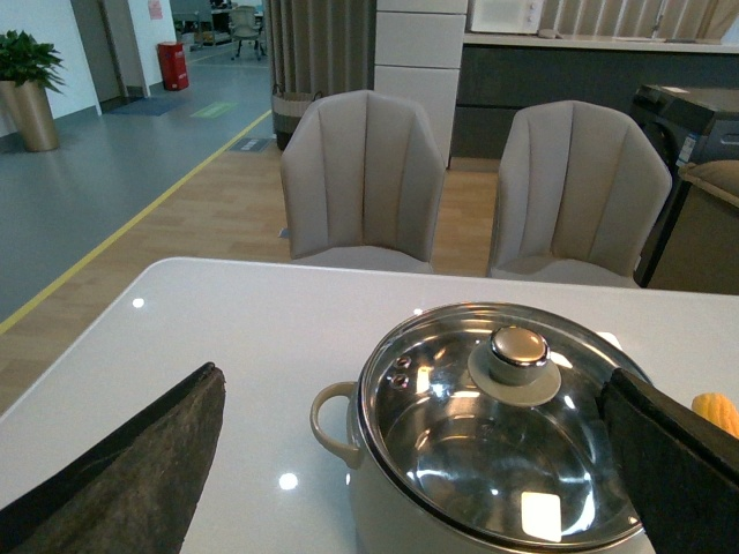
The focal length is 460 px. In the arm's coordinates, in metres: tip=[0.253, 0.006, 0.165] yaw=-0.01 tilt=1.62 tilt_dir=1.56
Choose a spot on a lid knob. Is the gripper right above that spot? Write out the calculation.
Lid knob: pixel (520, 352)
Where the gripper would land: below the image
Gap right in the image ≈ 0.103 m
Gap up in the image ≈ 0.187 m
Image right, in the arm's axes = (cos(yaw), sin(yaw)) = (cos(-0.01), sin(-0.01)) = (1.000, -0.010)
Image up, in the arm's axes = (-sin(yaw), cos(yaw)) = (0.010, 1.000)
Move = gap right × image right + gap up × image up = 0.103 × (1.000, -0.010) + 0.187 × (0.010, 1.000) = (0.105, 0.186) m
New position = tip + move = (0.253, 0.006) + (0.105, 0.186) = (0.358, 0.192) m
Distance to move = √(0.105² + 0.186²) = 0.214 m
Lined up (within 0.02 m)? 0.214 ≥ 0.02, so no
